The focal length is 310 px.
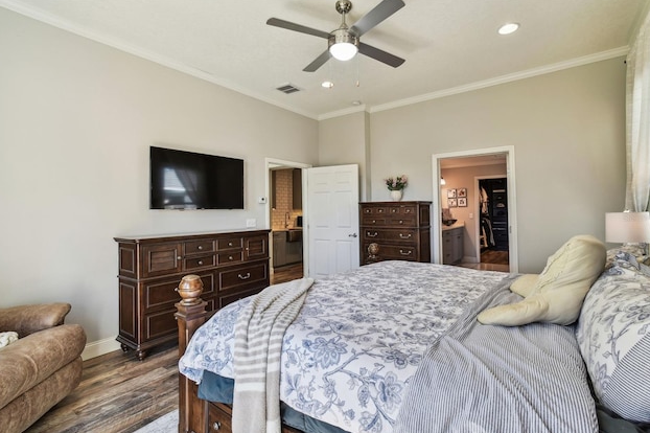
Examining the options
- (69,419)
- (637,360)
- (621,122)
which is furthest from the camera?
(621,122)

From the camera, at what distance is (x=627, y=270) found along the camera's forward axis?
1316 mm

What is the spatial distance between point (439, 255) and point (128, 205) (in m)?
3.98

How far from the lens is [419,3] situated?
2545 mm

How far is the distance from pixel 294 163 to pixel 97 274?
120 inches

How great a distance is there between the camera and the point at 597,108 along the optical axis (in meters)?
3.51

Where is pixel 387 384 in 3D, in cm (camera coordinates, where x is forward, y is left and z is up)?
(100, -20, -54)

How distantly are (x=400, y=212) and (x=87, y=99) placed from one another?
3753mm

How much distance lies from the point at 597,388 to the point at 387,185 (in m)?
4.20

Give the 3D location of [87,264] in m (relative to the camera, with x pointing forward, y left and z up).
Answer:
(2.89, 2.19, -0.44)

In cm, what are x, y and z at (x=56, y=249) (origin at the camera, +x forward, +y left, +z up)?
(273, 232, -29)

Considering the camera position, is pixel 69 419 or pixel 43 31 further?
pixel 43 31

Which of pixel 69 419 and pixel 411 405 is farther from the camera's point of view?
pixel 69 419

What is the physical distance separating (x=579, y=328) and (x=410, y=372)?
747 millimetres

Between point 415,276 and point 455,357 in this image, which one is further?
point 415,276

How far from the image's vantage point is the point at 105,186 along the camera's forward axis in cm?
300

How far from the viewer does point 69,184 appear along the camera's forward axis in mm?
2791

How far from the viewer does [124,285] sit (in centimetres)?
298

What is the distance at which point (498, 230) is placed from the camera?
29.6 feet

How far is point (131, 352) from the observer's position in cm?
296

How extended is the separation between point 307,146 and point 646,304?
191 inches

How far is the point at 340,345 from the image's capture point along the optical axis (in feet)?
3.88

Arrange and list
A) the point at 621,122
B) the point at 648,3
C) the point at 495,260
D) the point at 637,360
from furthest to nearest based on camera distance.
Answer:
the point at 495,260 → the point at 621,122 → the point at 648,3 → the point at 637,360
